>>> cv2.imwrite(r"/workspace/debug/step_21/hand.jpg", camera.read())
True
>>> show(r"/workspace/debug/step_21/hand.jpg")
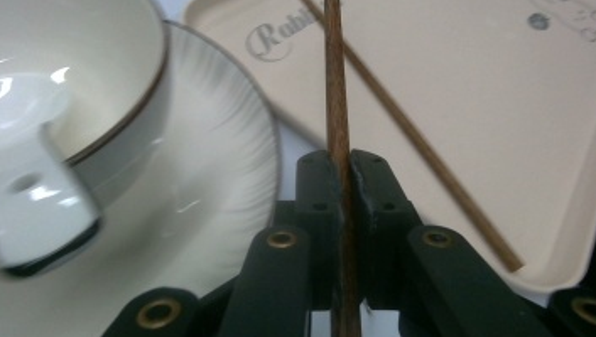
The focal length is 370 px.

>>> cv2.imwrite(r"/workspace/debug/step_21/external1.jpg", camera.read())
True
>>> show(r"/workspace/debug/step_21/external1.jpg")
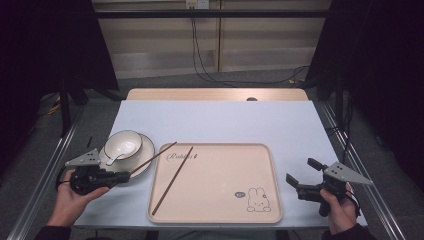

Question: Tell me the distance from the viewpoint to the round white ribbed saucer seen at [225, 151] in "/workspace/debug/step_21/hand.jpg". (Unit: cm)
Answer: The camera is 17.7 centimetres from the round white ribbed saucer seen at [225, 151] in "/workspace/debug/step_21/hand.jpg".

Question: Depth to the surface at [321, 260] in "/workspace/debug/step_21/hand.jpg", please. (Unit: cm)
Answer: That's 7.7 centimetres.

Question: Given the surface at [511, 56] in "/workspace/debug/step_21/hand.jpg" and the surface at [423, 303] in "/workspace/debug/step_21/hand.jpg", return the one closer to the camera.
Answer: The surface at [423, 303] in "/workspace/debug/step_21/hand.jpg", I think.

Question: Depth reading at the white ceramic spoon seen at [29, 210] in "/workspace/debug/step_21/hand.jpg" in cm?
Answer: 7.3 centimetres, roughly.

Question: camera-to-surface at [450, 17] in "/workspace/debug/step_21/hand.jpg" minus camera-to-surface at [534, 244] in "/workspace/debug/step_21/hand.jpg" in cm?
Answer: 10.3 centimetres, approximately.

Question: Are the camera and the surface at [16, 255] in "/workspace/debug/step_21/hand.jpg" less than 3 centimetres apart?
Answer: No.

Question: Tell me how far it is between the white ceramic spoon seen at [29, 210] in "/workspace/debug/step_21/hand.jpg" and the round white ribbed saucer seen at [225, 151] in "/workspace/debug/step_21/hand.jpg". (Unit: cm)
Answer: Somewhere around 10.7 centimetres.

